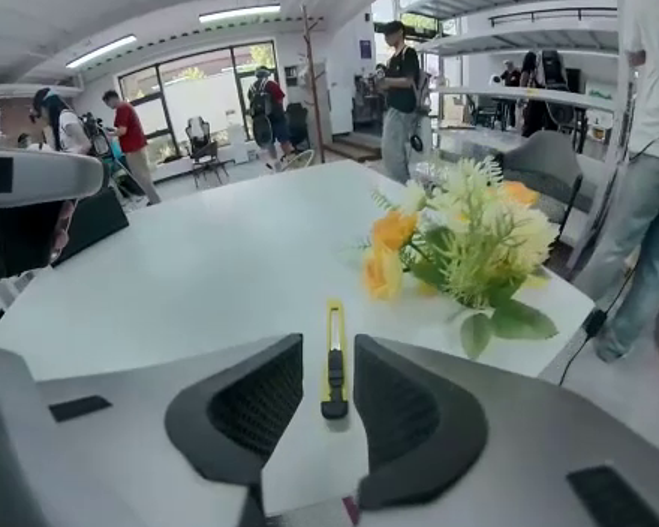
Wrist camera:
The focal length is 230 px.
Where in the image can you see the utility knife?
(334, 361)
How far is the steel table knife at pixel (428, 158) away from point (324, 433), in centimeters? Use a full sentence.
The camera can't see the steel table knife from here.
